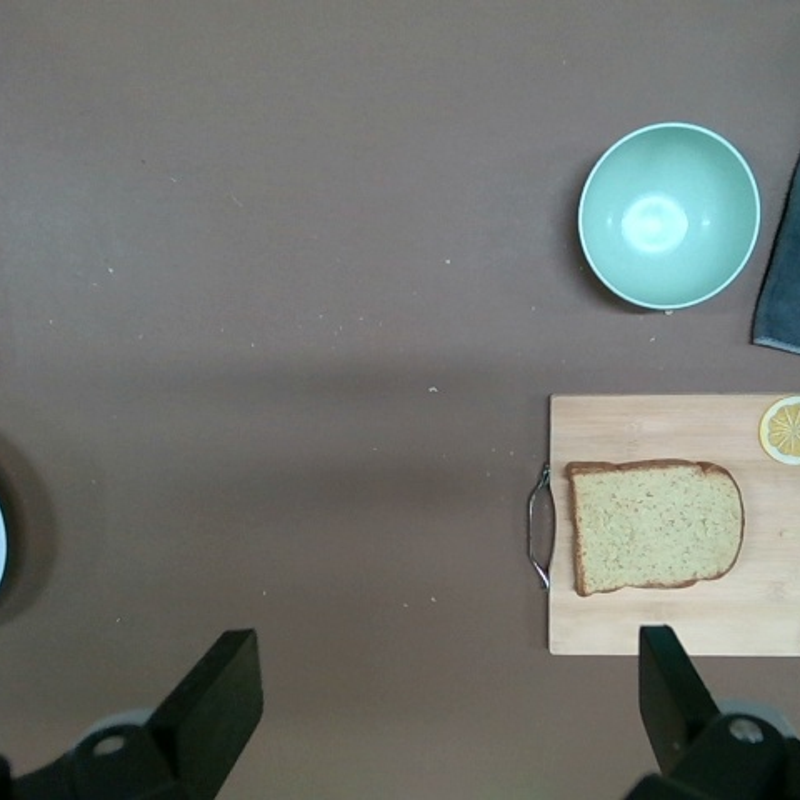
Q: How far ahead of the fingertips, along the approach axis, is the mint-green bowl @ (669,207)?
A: About 14.6 inches.
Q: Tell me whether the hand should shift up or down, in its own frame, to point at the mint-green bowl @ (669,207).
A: Up.
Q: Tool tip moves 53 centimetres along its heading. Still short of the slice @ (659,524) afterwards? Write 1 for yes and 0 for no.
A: 0
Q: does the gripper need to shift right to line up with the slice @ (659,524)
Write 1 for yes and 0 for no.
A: 1
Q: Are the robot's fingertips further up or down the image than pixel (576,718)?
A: Up.
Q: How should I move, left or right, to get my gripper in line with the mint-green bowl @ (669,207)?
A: Right.
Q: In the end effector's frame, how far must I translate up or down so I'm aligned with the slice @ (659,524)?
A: Down 3.3 inches.
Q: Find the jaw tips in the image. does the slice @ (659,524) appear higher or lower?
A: Higher.
